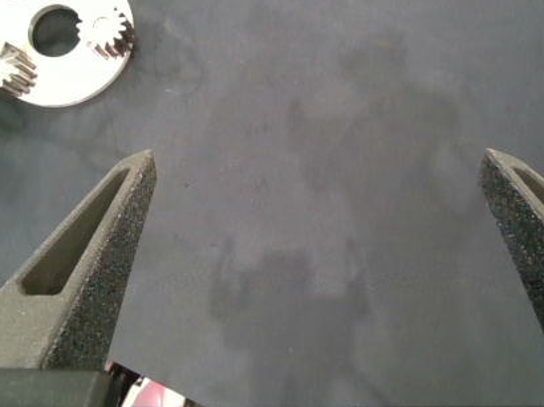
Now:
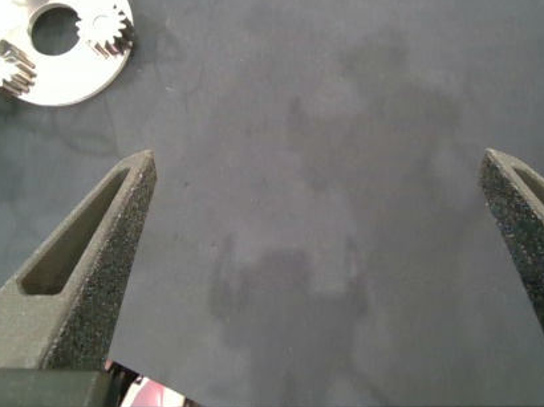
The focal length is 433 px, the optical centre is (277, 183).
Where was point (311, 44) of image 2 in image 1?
[310, 45]
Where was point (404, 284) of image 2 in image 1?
[403, 284]
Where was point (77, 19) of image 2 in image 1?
[78, 20]
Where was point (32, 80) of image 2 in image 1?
[32, 80]
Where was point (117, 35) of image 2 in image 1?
[117, 36]
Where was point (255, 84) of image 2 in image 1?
[255, 85]
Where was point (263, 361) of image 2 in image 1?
[263, 361]
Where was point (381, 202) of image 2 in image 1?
[380, 202]
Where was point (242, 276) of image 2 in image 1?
[242, 276]
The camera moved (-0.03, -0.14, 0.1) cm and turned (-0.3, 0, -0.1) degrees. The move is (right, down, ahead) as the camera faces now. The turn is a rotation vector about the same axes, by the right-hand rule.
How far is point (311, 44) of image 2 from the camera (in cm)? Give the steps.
Match in image 1: (310, 45)
Lens distortion: small
With the camera's turn undone = (310, 45) rotated by (0.3, 0, 0.1) degrees = (310, 43)
Shift in x = 310 - 311 = -1 px, too small to triangulate
Estimated depth ≈ 38.8 cm
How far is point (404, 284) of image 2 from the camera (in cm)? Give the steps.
Match in image 1: (403, 284)
Lens distortion: small
With the camera's turn undone = (403, 284) rotated by (0.3, 0, 0.1) degrees = (403, 282)
Shift in y = 282 - 284 = -2 px, too small to triangulate
Estimated depth ≈ 36.3 cm
